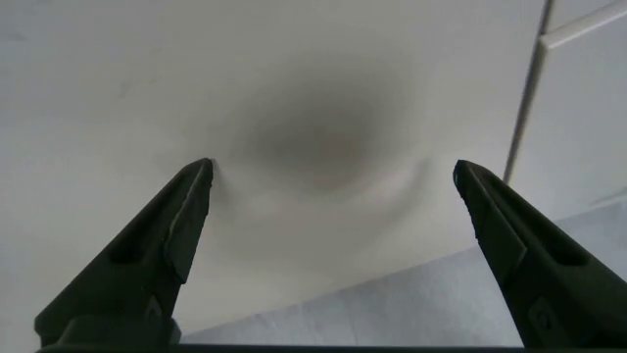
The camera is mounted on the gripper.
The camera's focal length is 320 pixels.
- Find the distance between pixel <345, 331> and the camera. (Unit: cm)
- Approximately 64.5 cm.
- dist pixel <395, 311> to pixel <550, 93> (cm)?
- Approximately 54.2 cm.
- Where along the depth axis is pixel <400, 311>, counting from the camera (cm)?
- Approximately 60.9 cm.
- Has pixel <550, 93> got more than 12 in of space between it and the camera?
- No.
